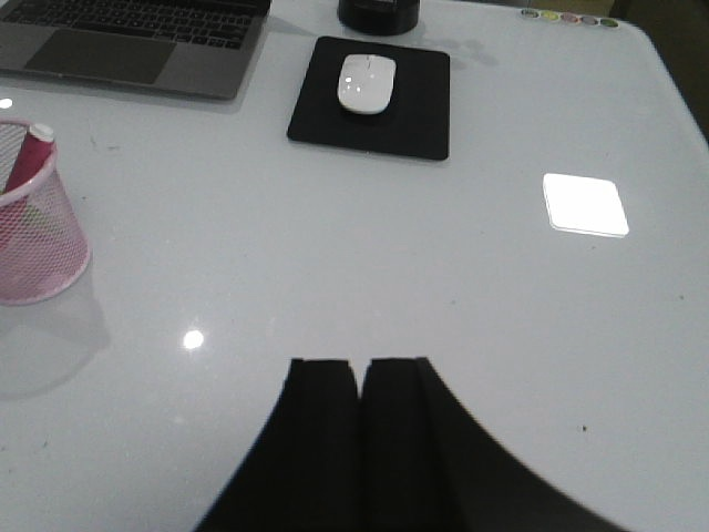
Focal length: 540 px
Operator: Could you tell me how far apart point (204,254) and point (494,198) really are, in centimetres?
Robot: Looks like 26.8 cm.
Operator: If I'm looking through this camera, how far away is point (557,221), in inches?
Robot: Roughly 19.6 in from the viewpoint.
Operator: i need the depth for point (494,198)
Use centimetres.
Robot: It's about 51.1 cm away.
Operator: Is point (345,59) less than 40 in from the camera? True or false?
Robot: True
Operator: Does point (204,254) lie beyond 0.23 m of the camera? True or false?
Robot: True
